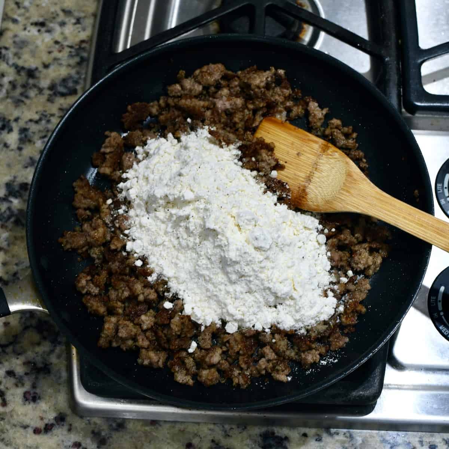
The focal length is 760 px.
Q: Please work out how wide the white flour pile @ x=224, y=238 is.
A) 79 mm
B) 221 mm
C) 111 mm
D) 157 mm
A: C
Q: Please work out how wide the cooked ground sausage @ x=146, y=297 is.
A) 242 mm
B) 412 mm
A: A
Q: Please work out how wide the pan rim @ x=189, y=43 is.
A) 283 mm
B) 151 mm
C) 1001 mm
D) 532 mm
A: A
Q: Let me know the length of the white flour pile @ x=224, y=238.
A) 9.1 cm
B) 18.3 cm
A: B
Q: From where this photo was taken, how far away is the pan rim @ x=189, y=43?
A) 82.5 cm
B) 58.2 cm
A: B
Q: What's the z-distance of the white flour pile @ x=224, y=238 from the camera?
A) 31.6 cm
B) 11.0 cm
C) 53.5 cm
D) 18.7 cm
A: C
